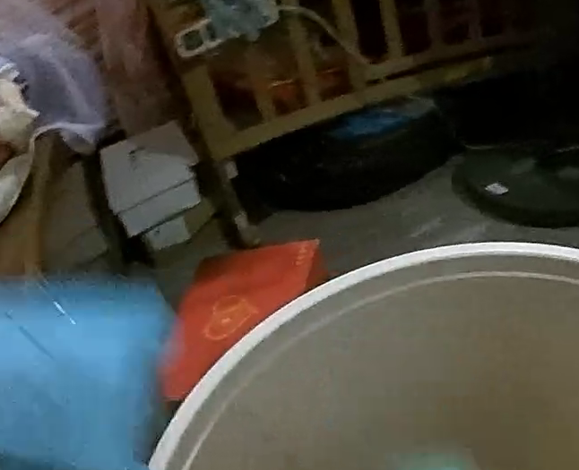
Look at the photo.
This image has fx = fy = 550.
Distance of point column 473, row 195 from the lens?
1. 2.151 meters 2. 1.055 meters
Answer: 2
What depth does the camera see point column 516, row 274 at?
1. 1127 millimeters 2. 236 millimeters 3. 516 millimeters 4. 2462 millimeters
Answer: 2
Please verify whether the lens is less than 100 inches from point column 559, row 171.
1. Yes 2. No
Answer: 1
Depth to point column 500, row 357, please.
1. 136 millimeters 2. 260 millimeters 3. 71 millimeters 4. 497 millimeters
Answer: 2
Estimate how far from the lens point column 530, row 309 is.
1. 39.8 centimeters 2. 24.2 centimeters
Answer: 2
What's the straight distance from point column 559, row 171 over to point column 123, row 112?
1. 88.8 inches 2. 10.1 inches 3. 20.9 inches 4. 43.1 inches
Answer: 4
